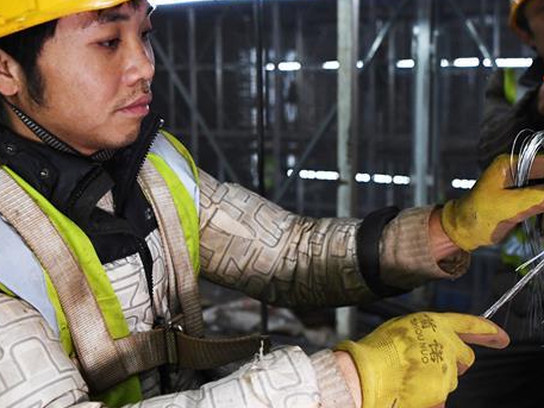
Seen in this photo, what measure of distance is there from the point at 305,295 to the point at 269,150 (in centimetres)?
746

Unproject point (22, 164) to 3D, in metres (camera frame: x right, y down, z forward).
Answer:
(-0.60, -0.10, 1.66)

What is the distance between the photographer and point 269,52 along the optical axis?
30.6ft

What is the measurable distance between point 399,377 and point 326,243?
752 millimetres

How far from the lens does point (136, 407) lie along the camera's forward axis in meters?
1.35

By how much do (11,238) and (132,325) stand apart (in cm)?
42

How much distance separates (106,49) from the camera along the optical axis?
1.70m

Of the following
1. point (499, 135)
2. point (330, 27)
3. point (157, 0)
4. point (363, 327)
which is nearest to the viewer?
point (499, 135)

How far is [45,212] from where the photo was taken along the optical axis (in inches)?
63.6

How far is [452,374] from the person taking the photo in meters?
1.41

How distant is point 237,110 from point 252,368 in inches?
356

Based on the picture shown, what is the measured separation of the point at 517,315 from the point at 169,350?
226 cm

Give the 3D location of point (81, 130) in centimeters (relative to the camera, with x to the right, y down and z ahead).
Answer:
(-48, -19, 172)

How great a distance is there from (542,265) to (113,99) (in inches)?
42.4

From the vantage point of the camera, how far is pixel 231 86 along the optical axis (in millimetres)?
10250

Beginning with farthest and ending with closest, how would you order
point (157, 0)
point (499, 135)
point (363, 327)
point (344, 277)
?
point (157, 0) > point (363, 327) > point (499, 135) > point (344, 277)

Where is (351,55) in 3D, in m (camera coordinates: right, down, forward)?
(0.60, -1.12, 5.09)

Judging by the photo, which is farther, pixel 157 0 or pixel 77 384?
pixel 157 0

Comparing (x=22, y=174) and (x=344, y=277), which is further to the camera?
(x=344, y=277)

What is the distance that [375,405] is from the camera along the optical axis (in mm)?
1359

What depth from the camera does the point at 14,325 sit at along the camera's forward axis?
1.38 m

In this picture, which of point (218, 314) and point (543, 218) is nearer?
point (543, 218)

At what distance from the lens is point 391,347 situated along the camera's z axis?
1403 mm
